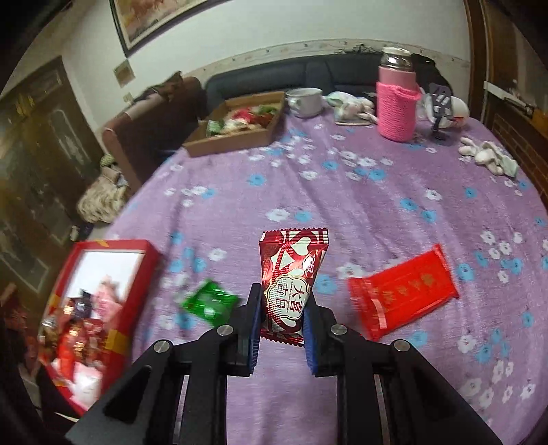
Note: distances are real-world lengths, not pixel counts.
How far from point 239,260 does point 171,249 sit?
0.350 ft

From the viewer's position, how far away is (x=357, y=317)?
16.8 centimetres

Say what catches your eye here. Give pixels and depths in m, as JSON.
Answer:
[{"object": "red packet", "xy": [402, 291], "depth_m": 0.160}, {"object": "green packet", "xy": [210, 303], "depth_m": 0.190}, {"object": "purple flowered tablecloth", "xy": [342, 205], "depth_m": 0.252}]

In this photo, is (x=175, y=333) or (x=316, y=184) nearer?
(x=175, y=333)

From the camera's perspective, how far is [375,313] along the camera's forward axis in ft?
0.516

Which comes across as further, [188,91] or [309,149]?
[188,91]

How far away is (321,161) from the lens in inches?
12.51

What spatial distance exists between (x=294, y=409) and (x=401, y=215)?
9.24 inches

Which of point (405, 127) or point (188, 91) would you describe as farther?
point (188, 91)

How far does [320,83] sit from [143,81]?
182.9cm

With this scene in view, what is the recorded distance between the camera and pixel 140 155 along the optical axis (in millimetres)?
1075

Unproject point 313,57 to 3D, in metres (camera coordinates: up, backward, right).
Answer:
(1.228, -1.051, 0.234)

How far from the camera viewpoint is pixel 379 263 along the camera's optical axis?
0.196 metres

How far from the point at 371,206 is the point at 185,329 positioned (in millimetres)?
253

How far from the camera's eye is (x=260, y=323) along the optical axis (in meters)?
0.102

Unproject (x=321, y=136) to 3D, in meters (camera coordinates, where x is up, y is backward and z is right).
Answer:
(0.194, -0.371, 0.081)

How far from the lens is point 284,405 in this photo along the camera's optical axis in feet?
0.424

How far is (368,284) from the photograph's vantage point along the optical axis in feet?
0.573
